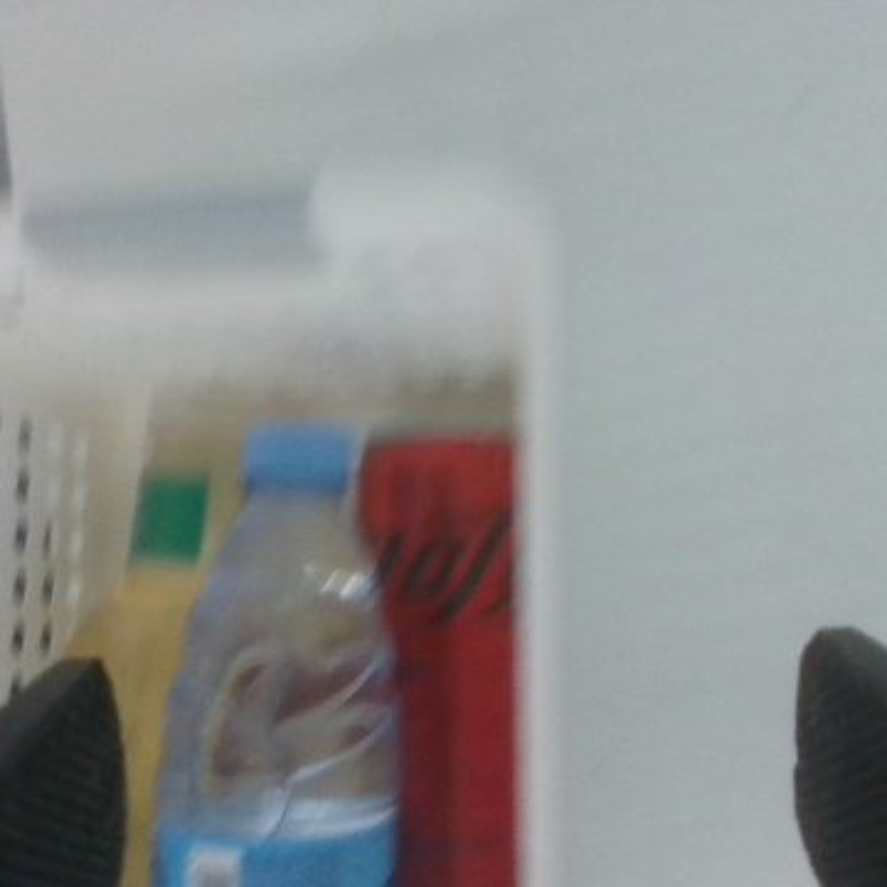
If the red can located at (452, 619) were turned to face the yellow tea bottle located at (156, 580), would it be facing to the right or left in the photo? left
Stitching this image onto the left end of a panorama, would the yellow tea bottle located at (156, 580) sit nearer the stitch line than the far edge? no
